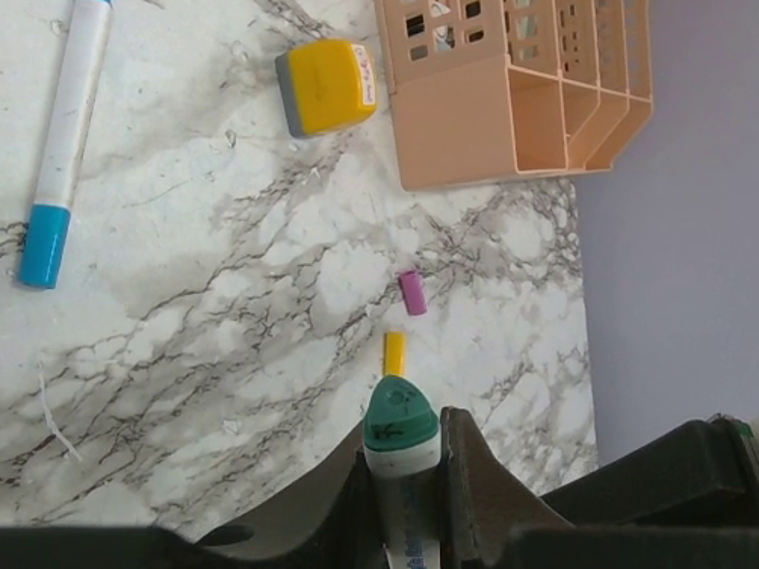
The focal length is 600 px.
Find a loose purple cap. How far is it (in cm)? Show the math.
Location: (413, 292)
Edges: (408, 271), (419, 315)
Size in pixels = sqrt((419 - 408)^2 + (315 - 271)^2) = 45 px
Physical size: about 3.2 cm
Depth = focal length * physical size / size in pixels = 600 * 3.2 / 45 = 42.7 cm
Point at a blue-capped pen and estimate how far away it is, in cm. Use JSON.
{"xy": [65, 136], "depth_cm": 22.5}
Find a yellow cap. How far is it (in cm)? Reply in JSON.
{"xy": [395, 351], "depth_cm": 39.7}
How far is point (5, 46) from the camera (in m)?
0.216
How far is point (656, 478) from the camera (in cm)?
15.9
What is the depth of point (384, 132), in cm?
39.4
